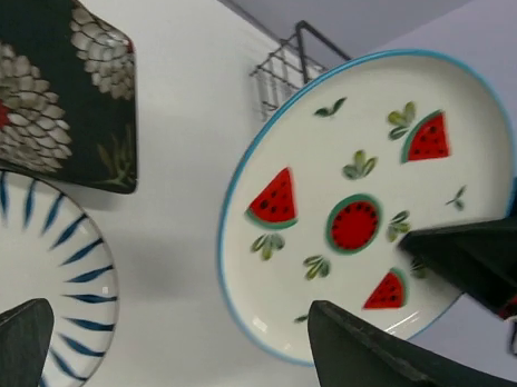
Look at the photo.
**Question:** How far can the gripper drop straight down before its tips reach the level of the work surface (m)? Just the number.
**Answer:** 0.247

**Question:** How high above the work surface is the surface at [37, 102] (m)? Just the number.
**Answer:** 0.025

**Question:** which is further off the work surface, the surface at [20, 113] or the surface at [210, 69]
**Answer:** surface at [20, 113]

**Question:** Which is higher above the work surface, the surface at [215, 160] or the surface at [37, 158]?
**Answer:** surface at [37, 158]

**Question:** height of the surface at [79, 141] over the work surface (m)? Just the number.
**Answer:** 0.026

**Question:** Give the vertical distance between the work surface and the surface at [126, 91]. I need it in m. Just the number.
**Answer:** 0.034

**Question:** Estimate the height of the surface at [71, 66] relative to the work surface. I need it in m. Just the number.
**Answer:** 0.022

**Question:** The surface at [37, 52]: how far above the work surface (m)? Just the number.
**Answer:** 0.024

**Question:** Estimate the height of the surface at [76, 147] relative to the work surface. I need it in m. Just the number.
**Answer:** 0.026

